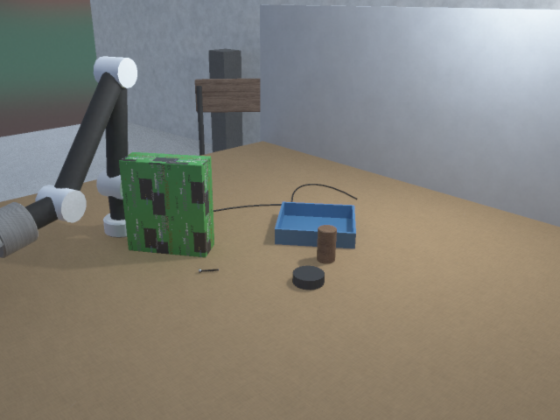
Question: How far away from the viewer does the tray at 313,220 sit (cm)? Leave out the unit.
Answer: 121

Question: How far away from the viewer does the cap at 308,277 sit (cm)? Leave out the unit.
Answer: 94

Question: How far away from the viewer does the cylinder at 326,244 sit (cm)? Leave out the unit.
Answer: 101

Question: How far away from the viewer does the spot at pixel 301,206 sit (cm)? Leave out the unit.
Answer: 122

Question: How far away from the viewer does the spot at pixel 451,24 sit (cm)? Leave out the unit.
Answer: 126

